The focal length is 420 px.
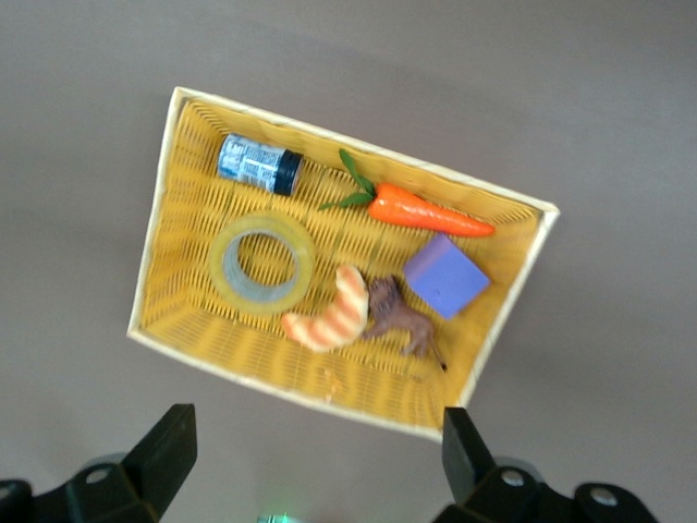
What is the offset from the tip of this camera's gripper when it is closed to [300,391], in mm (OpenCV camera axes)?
(-48, 87, 318)

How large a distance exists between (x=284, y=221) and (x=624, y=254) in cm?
39.2

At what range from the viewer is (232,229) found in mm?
439

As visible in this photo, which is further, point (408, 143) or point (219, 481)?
point (219, 481)

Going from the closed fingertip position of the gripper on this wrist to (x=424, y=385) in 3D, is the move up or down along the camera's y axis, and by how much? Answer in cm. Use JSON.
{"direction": "down", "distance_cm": 9.1}

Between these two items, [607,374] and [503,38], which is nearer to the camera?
[503,38]

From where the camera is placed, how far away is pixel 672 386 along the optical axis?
52.4cm

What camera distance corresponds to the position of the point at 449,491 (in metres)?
0.58

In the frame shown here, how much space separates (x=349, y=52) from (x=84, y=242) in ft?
1.25

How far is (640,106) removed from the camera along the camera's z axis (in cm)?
44.1

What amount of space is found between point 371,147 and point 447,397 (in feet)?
0.96

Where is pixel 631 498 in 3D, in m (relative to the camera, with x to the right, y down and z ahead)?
(0.064, 0.054, 0.095)

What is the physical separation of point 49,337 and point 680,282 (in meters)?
0.78

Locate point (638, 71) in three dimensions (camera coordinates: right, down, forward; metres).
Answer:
(0.298, -0.198, 0.432)

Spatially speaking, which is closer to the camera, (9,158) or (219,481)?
(9,158)

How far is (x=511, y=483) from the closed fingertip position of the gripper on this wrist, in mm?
80

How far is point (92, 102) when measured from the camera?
18.23 inches

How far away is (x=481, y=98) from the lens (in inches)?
17.55

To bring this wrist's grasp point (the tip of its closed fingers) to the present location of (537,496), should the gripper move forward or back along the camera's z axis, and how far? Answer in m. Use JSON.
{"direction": "back", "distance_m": 0.065}

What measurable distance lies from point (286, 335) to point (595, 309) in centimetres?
37.2

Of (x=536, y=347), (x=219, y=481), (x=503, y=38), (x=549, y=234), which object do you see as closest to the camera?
(x=503, y=38)

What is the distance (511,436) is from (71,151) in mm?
645

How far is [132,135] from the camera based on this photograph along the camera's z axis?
0.47 m

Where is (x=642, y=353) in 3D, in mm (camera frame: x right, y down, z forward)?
(358, 111, 514)

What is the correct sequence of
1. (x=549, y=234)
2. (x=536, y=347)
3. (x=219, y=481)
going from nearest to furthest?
(x=549, y=234) → (x=536, y=347) → (x=219, y=481)

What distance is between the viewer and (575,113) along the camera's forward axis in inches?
17.54

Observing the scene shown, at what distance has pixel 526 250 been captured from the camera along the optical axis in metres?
0.43
